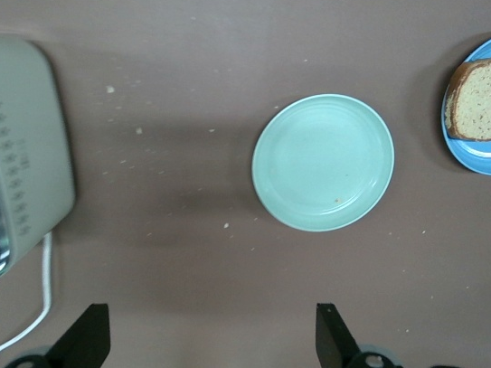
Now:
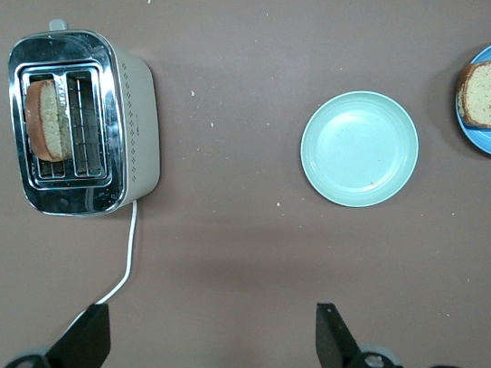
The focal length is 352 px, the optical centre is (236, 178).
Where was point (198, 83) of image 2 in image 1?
[117, 76]
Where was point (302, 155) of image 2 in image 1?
[254, 172]
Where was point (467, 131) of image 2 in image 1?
[450, 143]
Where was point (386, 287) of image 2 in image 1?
[346, 307]
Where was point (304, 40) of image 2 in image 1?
[258, 19]
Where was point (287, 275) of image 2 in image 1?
[238, 300]
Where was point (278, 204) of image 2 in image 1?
[226, 225]
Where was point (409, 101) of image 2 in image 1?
[386, 104]
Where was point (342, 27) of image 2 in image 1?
[309, 3]
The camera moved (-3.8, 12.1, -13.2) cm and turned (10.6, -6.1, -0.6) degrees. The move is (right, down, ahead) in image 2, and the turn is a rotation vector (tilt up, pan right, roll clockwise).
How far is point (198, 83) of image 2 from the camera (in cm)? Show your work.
Same point in image 1: (117, 76)
Lens distortion: small
With the camera's turn undone = (117, 76) rotated by (-10.6, 6.1, 0.6) degrees = (162, 145)
Shift in y = 145 - 83 = 62 px
Pixels from centre = 145 - 178 = -33 px
Depth = (focal length * move down - pixels from centre * move ahead) / shift = (352 * 12.1 - (-33) * (-13.2)) / 62 = (4259.2 - 435.6) / 62 = 3823.6 / 62 = 61.7 cm
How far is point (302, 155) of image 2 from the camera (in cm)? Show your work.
Same point in image 1: (254, 172)
Lens distortion: small
With the camera's turn undone = (254, 172) rotated by (-10.6, 6.1, 0.6) degrees = (292, 238)
Shift in y = 238 - 155 = 83 px
Pixels from centre = 238 - 178 = 60 px
Depth = (focal length * move down - pixels from centre * move ahead) / shift = (352 * 12.1 - 60 * (-13.2)) / 83 = (4259.2 - (-792)) / 83 = 5051.2 / 83 = 60.9 cm
